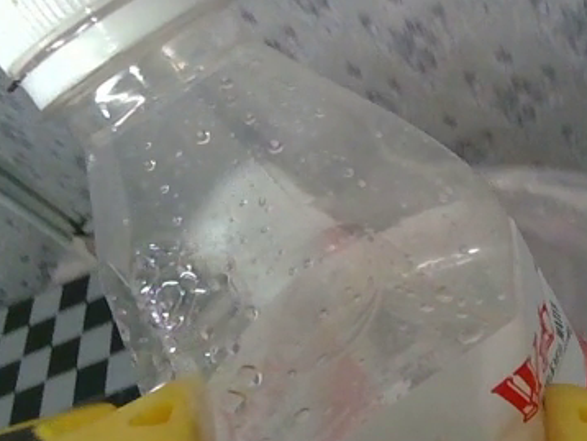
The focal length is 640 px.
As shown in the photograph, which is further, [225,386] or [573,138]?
[573,138]

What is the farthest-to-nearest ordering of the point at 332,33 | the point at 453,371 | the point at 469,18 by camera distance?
the point at 332,33
the point at 469,18
the point at 453,371

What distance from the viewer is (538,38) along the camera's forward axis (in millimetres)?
390

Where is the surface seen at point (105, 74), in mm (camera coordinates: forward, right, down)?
(84, -24, -19)

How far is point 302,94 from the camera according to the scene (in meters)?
0.087

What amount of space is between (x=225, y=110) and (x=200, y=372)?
0.033 meters

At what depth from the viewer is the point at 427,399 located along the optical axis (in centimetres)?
7.3

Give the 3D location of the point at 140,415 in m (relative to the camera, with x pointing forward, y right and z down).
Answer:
(0.086, -0.019, 0.025)

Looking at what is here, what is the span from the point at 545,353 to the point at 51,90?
7.4 cm

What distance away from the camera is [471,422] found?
0.074m

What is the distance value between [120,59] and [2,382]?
0.740 metres

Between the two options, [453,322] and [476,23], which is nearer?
[453,322]

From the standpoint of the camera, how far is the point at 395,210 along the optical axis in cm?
8.1

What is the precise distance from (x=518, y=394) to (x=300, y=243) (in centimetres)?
3.2

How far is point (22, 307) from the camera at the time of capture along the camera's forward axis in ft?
2.604

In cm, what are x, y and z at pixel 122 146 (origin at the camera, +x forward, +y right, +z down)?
(8.5, -2.2, -1.0)

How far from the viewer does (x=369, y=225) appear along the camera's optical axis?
0.261ft

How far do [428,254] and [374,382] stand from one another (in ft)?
0.055

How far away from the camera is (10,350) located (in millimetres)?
762

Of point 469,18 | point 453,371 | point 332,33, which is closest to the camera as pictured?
point 453,371

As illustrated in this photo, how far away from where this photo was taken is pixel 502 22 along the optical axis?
1.273 feet

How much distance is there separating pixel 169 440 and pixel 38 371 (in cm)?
70.4

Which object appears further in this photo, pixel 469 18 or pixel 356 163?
pixel 469 18
